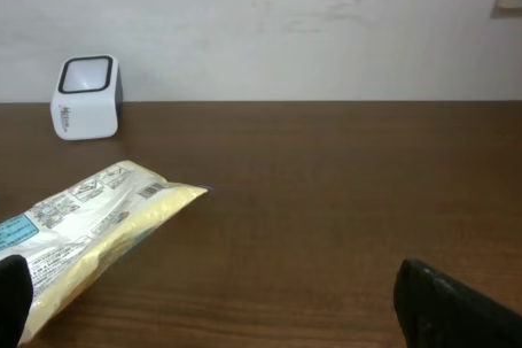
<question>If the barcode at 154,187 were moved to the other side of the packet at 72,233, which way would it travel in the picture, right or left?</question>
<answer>left</answer>
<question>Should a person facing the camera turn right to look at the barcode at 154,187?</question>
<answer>yes</answer>
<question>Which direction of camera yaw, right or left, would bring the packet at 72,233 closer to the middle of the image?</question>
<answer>left</answer>
